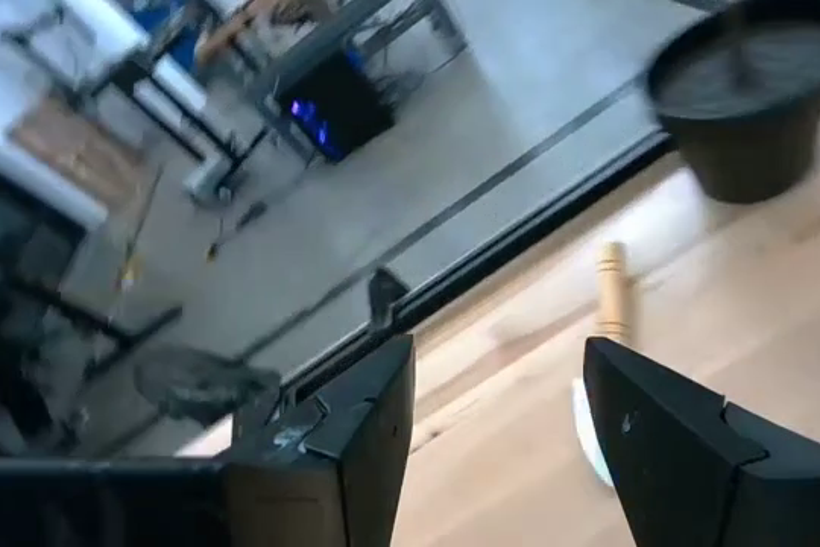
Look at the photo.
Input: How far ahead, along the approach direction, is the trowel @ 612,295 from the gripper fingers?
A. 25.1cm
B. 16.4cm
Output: A. 25.1cm
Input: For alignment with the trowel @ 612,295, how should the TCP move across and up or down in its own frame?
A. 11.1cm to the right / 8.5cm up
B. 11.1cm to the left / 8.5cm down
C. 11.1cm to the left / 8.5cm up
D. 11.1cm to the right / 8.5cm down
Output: D. 11.1cm to the right / 8.5cm down
